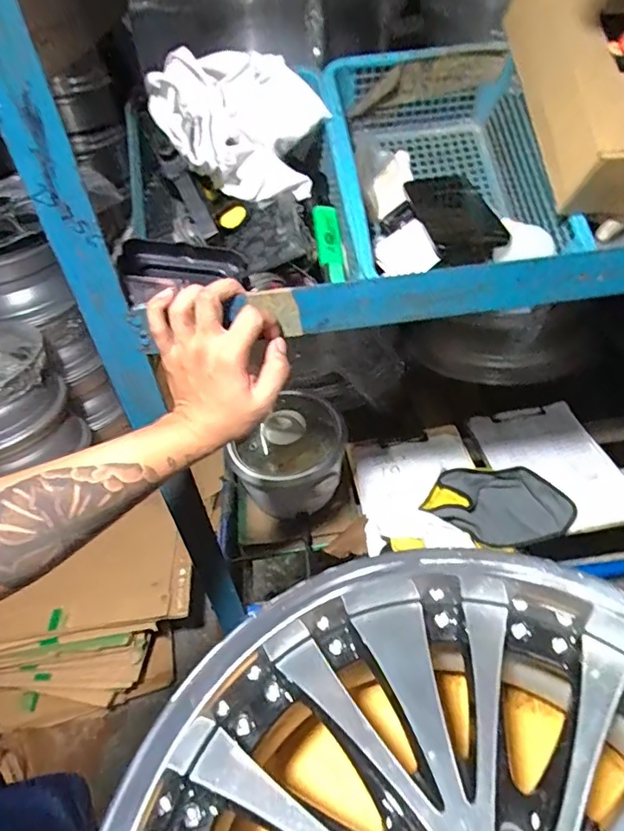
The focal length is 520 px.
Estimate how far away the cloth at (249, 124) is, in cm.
54.4
